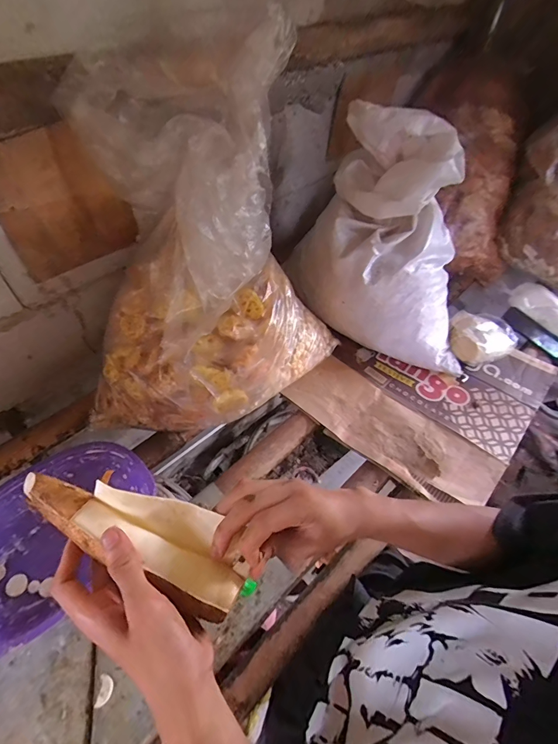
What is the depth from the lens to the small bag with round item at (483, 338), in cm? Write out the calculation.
Edge pixels: (448, 338), (518, 338)
Real size parallel to the image plane ≈ 16.2 cm
Size in pixels = 518 - 448 = 70 px
Focal length ≈ 370 px
Distance = focal length * real size / size in pixels = 370 * 16.2 / 70 = 85.6 cm
